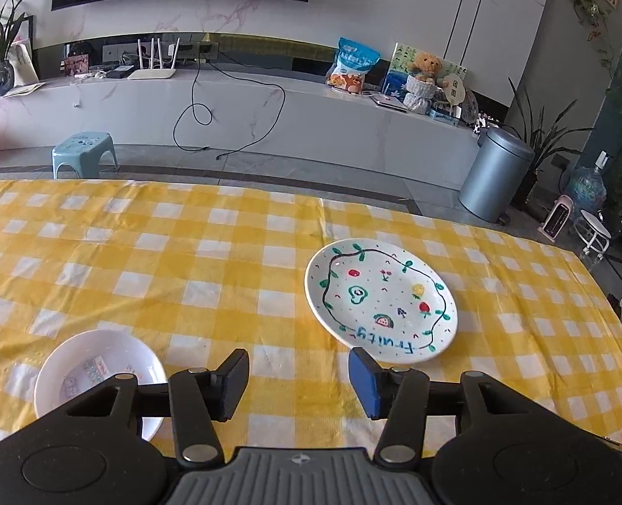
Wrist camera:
Prompt: Farther one, the spot at (573, 293) or the white bowl at (90, 367)? Reply in plain English.
Response: The spot at (573, 293) is further away.

Prompt: How far away does the spot at (128, 150) sit from the point where this was shot (m)? Reply in plain English.
Response: Roughly 1.202m from the viewpoint.

Prompt: Could you figure out which of the grey bin at (497, 173) and the yellow checked tablecloth at (162, 254) is farther away? Reply in plain English.
Response: I think the grey bin.

